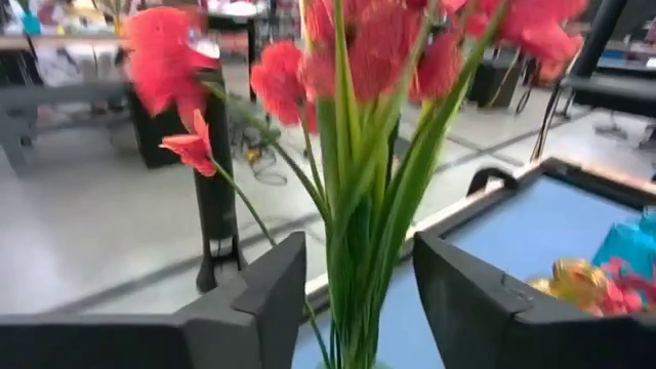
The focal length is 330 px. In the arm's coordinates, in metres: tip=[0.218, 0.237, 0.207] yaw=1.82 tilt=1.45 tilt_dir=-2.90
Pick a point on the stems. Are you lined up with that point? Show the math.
Stems: pixel (358, 205)
Going straight down, the gripper lands at: (361, 245)
Error right in the picture ≈ -0.002 m
Error up in the picture ≈ 0.005 m
Picture right, in the arm's axes = (cos(yaw), sin(yaw)) = (cos(1.82), sin(1.82)) = (-0.247, 0.969)
Picture up, in the arm's axes = (-sin(yaw), cos(yaw)) = (-0.969, -0.247)
Move = error right × picture right + error up × picture up = -0.002 × (-0.247, 0.969) + 0.005 × (-0.969, -0.247) = (-0.004, -0.003) m
New position = tip + move = (0.218, 0.237) + (-0.004, -0.003) = (0.214, 0.234) m
Distance to move = √((-0.004)² + (-0.003)²) = 0.005 m
Lined up (within 0.02 m)? 0.005 < 0.02, so yes
